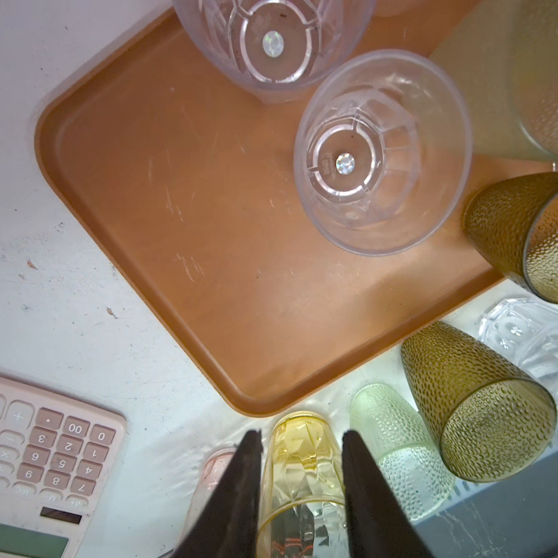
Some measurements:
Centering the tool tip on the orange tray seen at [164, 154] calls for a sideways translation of 4 in to the left.
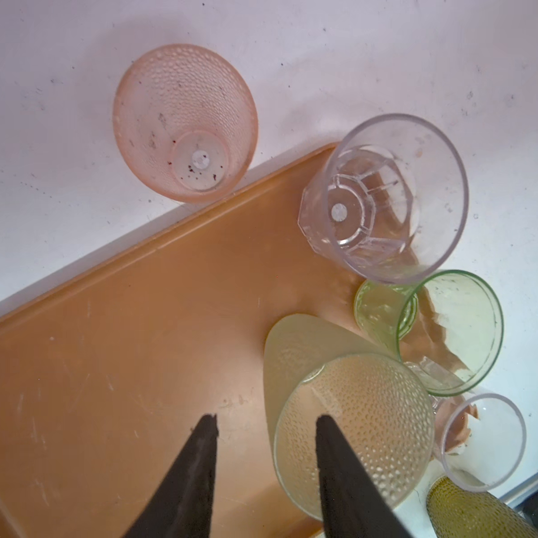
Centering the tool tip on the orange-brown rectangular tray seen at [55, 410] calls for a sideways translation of 6 in to the left.
